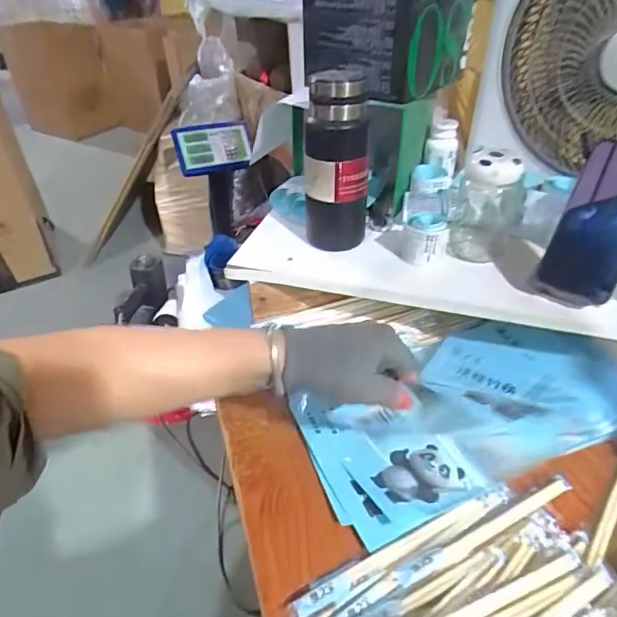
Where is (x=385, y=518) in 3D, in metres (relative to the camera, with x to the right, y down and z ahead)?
(0.075, 0.205, 0.455)

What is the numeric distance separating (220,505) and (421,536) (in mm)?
688

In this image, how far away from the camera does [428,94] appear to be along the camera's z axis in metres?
0.643

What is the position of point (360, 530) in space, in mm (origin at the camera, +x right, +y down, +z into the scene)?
(50, 216, 455)

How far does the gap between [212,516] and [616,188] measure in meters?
0.930

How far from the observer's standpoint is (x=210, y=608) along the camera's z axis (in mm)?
885

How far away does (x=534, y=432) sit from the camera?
543mm

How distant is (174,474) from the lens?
1057 mm

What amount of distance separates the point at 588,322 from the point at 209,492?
0.839 metres

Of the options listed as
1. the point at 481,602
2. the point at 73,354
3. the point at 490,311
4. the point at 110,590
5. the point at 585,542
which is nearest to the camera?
the point at 73,354

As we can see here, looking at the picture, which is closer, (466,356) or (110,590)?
(466,356)

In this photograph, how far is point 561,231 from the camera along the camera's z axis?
0.516 meters

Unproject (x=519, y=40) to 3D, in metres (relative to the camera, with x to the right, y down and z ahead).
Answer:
(0.290, -0.368, 0.641)

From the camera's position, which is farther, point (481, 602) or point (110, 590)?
point (110, 590)

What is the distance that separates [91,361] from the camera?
326 mm

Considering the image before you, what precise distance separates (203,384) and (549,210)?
1.808 feet

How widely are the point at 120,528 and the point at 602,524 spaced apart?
2.961ft

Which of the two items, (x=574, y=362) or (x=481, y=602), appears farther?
(x=574, y=362)

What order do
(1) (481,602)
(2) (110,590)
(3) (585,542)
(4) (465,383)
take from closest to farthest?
(1) (481,602), (3) (585,542), (4) (465,383), (2) (110,590)

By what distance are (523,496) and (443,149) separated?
490 millimetres

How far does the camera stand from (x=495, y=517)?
450mm

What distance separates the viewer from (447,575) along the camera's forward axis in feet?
1.327

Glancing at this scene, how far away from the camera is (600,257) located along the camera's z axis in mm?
494
